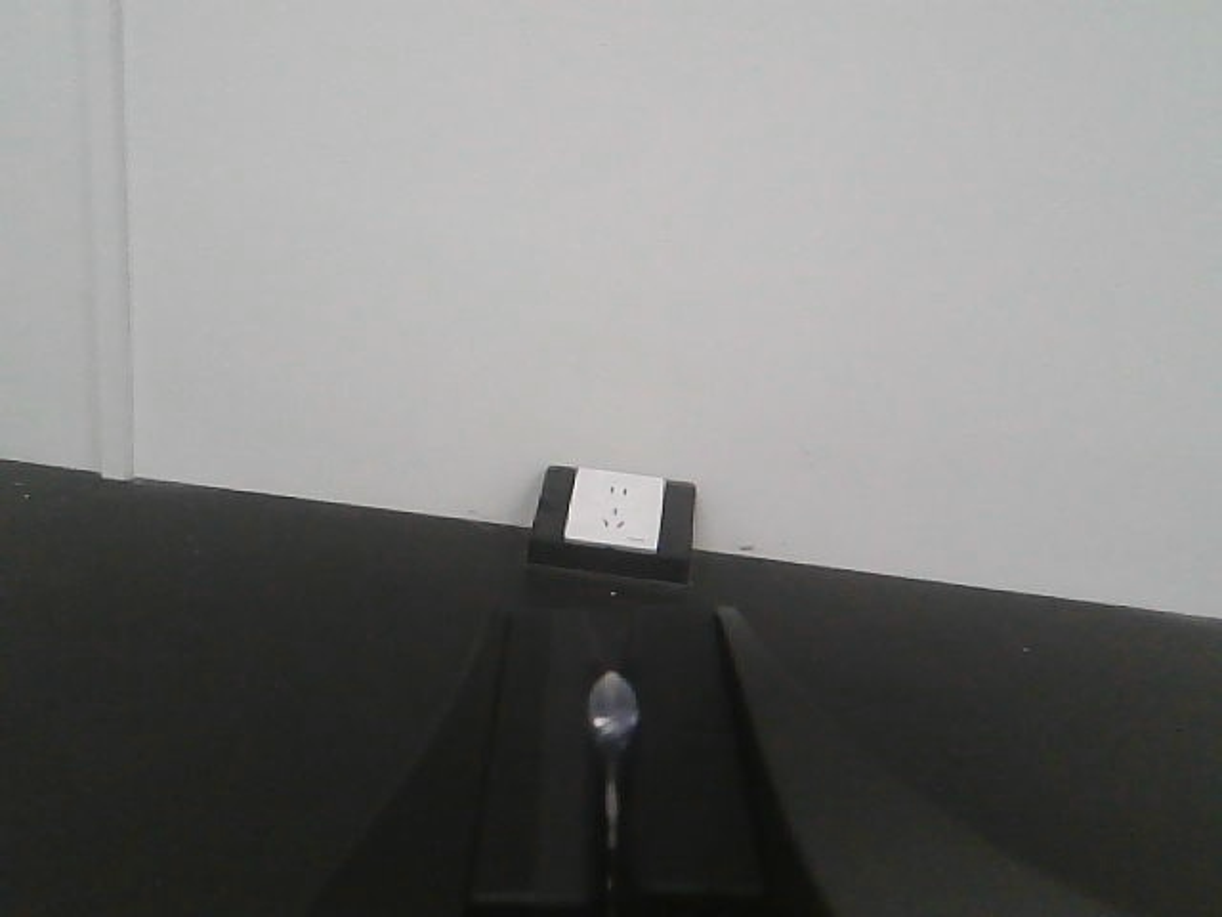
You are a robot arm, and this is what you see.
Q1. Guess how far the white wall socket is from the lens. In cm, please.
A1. 87.6 cm

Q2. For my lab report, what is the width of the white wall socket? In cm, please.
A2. 8.5 cm

